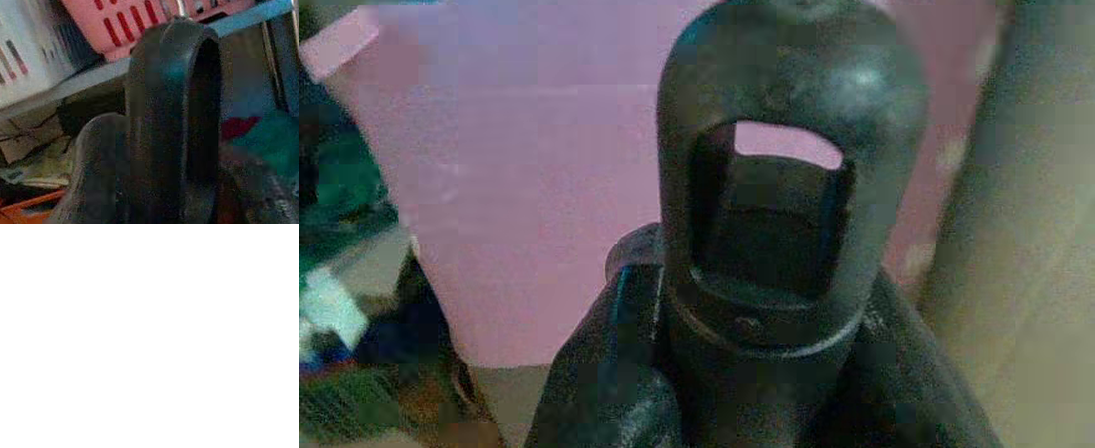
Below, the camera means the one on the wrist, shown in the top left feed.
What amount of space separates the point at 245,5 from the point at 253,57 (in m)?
0.347

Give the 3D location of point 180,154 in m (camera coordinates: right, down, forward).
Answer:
(0.005, 0.007, 0.060)

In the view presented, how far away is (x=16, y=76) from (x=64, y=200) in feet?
1.492

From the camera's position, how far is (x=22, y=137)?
0.908 meters

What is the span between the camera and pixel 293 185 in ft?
1.945

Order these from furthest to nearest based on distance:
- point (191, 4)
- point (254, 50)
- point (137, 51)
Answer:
point (254, 50), point (191, 4), point (137, 51)

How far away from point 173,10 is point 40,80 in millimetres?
193

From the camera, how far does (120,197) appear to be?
0.210 ft

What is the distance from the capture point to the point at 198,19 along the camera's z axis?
46.9 centimetres

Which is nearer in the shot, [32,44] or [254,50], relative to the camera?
[32,44]

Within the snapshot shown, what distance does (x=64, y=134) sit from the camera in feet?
2.609

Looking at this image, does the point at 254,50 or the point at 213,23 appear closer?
the point at 213,23

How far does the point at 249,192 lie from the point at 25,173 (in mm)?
664

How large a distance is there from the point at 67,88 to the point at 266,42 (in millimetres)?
445

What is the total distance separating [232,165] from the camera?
73 millimetres

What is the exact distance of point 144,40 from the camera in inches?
2.53

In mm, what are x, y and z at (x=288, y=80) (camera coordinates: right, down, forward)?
(291, -66, 775)

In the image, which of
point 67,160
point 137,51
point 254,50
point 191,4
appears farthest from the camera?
point 254,50

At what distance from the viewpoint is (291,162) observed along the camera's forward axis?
605 mm

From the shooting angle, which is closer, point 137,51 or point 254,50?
point 137,51

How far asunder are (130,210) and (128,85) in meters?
0.021

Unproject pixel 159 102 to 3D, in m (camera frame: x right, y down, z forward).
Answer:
(0.002, -0.002, 0.059)

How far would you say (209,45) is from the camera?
67 millimetres
